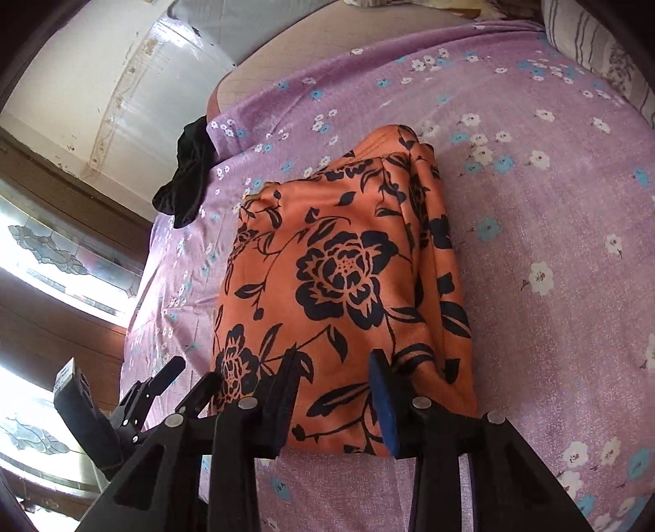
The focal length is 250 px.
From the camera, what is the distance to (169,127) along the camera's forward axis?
1.184 metres

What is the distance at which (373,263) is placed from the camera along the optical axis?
142mm

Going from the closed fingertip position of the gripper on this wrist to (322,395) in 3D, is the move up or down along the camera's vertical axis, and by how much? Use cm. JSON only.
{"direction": "down", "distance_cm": 2.2}

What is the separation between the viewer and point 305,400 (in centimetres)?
13.2

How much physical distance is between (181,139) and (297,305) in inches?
31.73

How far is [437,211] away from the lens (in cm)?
14.6

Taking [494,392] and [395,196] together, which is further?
[395,196]

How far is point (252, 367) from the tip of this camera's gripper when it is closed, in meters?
0.068

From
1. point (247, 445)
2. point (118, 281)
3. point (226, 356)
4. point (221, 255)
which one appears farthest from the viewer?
point (118, 281)

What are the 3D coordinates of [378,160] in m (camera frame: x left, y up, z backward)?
(-0.038, 0.104, -0.183)

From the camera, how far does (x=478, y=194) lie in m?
0.177

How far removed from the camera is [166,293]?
1.600 ft

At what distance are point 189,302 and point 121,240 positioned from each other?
1.024 metres

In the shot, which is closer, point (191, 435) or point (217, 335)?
point (191, 435)

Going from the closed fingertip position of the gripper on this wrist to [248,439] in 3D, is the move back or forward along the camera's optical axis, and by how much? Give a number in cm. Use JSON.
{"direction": "back", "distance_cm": 6.5}

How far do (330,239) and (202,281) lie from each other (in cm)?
31.2

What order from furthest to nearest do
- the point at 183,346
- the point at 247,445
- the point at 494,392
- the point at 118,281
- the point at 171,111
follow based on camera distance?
the point at 171,111 → the point at 118,281 → the point at 183,346 → the point at 494,392 → the point at 247,445

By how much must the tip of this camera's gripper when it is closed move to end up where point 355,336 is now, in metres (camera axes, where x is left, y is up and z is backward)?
(-0.013, 0.008, -0.018)

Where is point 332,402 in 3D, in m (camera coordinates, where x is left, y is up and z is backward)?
(0.000, -0.061, -0.124)

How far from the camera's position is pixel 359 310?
0.496 feet

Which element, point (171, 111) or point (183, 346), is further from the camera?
point (171, 111)

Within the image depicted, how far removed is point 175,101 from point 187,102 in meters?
0.102

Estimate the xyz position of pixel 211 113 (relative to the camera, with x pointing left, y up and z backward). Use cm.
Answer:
(32.2, 46.4, -49.2)

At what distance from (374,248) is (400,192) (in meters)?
0.046

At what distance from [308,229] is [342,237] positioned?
4.0cm

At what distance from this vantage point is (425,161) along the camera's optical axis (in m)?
0.163

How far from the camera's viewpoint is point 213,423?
2.79 inches
